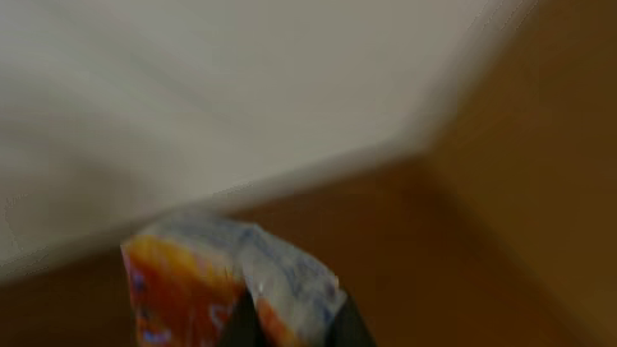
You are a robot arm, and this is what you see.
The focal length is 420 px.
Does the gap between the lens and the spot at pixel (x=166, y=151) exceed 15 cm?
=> Yes.
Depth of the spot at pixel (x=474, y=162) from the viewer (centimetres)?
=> 57.8
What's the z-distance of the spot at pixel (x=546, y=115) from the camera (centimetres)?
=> 49.8
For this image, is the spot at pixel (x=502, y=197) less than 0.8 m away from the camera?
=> Yes.
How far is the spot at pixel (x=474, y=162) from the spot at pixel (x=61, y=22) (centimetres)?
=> 52.1
